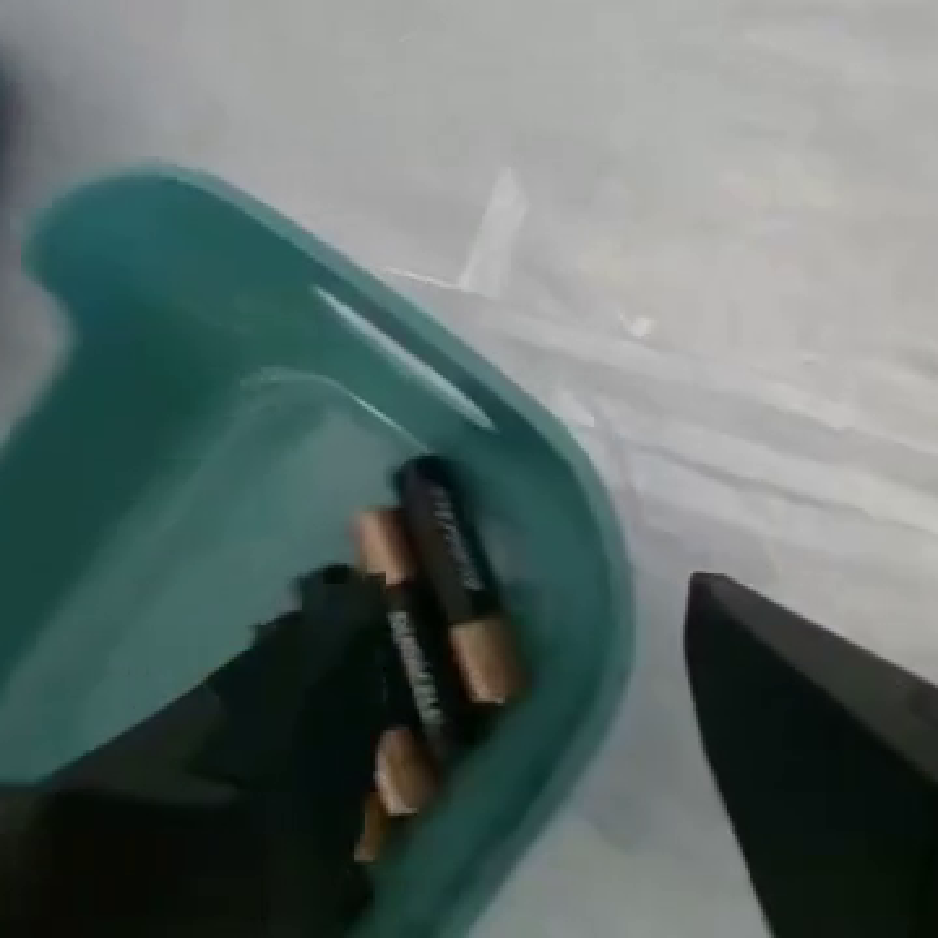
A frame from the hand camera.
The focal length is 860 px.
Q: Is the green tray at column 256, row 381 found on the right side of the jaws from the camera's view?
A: No.
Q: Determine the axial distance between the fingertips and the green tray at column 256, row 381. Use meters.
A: 0.07 meters.
